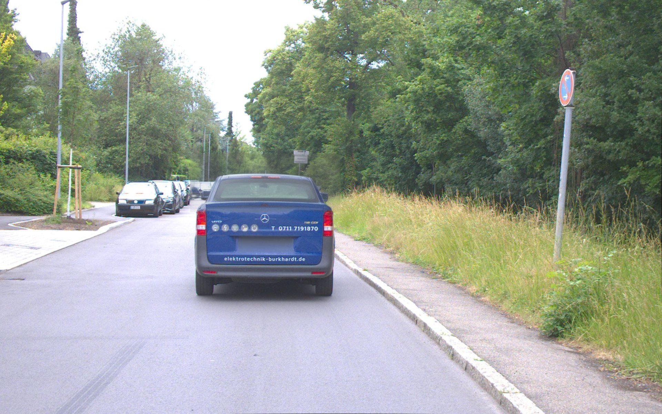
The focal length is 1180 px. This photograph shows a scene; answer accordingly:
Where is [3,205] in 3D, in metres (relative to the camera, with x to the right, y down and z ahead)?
(-11.39, 0.11, 41.33)

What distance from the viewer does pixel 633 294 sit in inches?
423

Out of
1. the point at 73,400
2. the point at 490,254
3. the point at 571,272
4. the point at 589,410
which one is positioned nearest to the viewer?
the point at 589,410

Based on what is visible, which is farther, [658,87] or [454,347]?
[658,87]

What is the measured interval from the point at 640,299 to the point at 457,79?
3894 centimetres

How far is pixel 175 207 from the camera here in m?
52.7

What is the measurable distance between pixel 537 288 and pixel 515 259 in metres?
1.96

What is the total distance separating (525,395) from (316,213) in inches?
247

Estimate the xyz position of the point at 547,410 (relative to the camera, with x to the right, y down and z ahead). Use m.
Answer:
(1.53, 1.44, 8.29)

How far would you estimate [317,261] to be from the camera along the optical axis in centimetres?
1484

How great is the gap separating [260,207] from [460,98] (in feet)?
117

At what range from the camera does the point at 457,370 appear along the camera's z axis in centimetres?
1057

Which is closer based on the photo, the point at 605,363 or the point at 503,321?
the point at 605,363

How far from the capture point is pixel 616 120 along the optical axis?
1092 inches

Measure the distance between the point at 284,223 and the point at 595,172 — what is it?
23.1 meters

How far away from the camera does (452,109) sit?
50272 millimetres

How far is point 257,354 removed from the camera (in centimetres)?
1165

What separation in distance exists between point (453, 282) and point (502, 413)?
11386 mm

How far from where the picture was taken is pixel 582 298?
39.3ft

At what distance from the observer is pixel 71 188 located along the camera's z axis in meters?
45.4

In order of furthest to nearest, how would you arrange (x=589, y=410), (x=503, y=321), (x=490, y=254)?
(x=490, y=254)
(x=503, y=321)
(x=589, y=410)

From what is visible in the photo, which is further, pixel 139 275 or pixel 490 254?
pixel 139 275

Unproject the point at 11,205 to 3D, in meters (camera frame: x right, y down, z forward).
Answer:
(-11.11, 0.10, 41.34)
